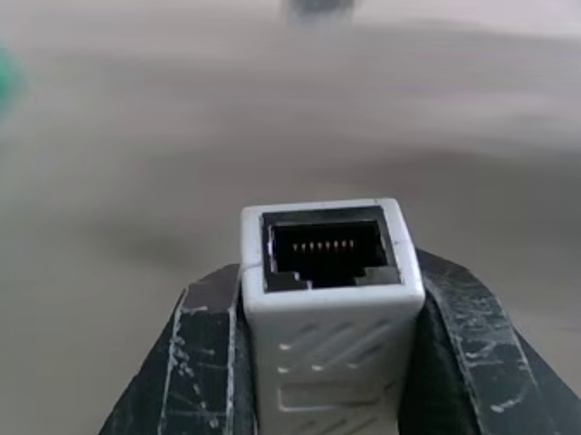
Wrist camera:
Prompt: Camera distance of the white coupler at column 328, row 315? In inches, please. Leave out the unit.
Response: 3.1

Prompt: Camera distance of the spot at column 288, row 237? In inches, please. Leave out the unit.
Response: 3.5

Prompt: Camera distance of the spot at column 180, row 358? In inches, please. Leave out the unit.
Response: 2.8

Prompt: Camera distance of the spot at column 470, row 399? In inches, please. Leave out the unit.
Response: 2.5

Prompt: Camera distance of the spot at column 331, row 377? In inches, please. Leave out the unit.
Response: 3.3

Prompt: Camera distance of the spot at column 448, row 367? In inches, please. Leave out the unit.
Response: 2.7

